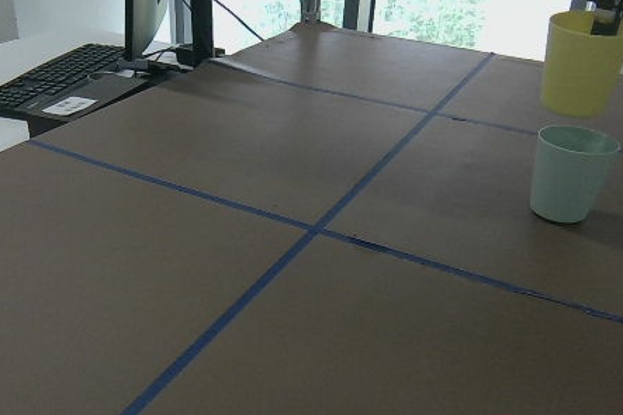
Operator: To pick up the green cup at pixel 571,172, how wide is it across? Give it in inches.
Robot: Somewhere near 2.7 inches.
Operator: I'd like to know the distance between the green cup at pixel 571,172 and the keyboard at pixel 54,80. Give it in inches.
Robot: Estimated: 36.4 inches.
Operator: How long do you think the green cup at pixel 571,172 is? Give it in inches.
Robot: I'd put the green cup at pixel 571,172 at 4.2 inches.
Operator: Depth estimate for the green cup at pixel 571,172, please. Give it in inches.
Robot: Its depth is about 25.3 inches.
